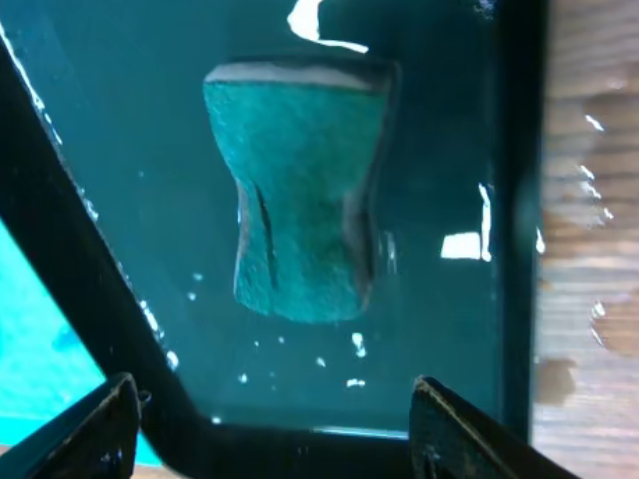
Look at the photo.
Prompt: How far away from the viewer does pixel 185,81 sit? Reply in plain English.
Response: About 161 mm from the camera.

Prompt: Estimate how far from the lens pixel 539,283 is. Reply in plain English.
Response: The camera is 187 mm from pixel 539,283.

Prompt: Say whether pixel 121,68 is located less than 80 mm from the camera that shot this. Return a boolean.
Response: False

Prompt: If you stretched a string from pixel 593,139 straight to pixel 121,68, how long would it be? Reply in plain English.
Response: I'd say 165 mm.

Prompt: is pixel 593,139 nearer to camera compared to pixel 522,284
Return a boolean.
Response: True

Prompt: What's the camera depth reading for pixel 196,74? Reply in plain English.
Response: Estimated at 159 mm.

